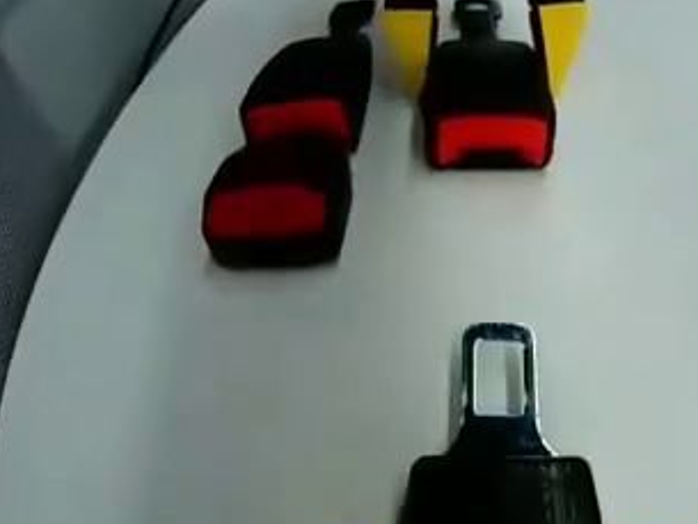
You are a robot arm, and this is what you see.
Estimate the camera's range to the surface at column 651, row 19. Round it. 0.26 meters
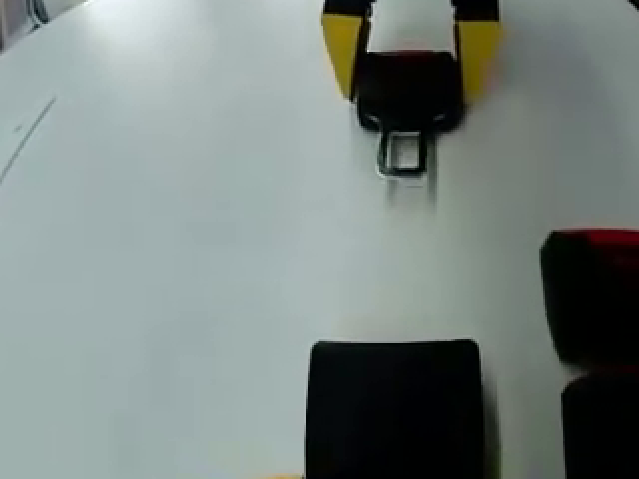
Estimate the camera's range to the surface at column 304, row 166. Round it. 0.21 meters
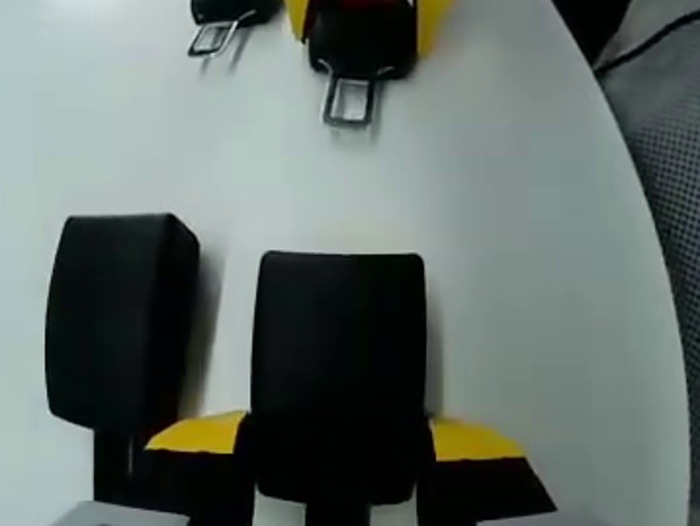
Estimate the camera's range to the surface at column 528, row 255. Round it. 0.16 meters
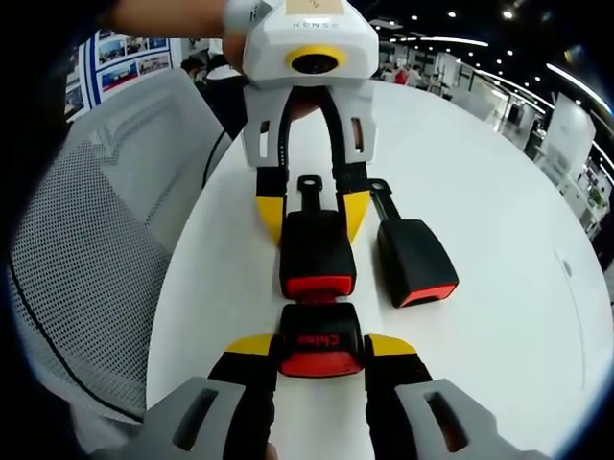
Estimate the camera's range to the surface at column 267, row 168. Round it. 0.14 meters
